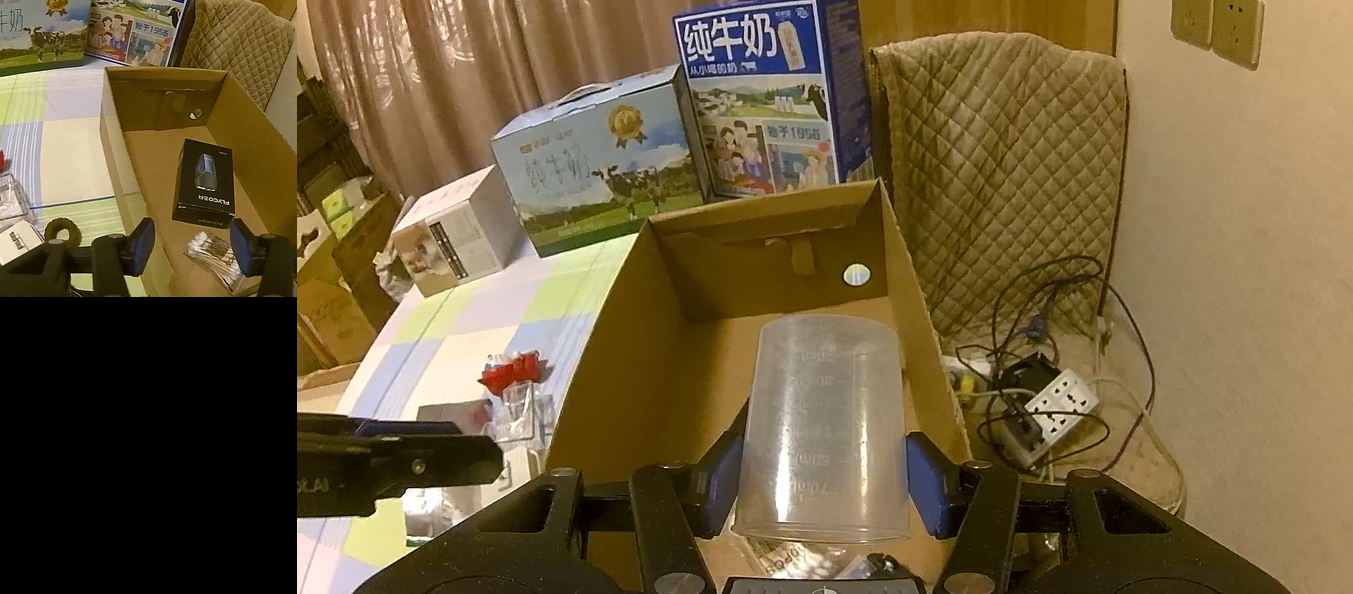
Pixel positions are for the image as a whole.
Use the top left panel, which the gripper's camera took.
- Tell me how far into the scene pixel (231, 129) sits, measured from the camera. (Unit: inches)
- 17.7 in
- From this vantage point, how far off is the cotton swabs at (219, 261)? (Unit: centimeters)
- 30.9 cm
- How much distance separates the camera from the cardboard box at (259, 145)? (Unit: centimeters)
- 38.1 cm
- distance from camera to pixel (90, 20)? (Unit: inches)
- 22.6 in
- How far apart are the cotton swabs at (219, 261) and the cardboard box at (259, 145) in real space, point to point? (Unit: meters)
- 0.180 m
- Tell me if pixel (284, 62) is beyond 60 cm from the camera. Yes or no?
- yes
